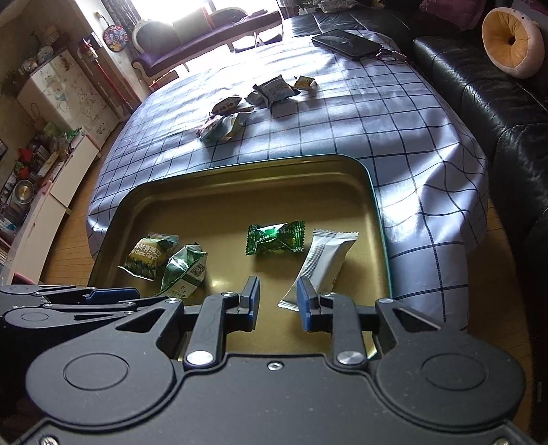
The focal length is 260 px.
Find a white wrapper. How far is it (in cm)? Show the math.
Pixel: (325, 260)
Edges: (303, 262), (336, 278)
Apparent span = sqrt((336 - 303)^2 + (278 - 262)^2) = 37 px
Physical span ≈ 3.0 cm
Distance = focal length * physical span / apparent span = 260 * 3.0 / 37 = 21.1 cm
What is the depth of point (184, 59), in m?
2.179
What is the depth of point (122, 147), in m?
0.479
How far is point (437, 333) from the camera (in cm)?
5.8
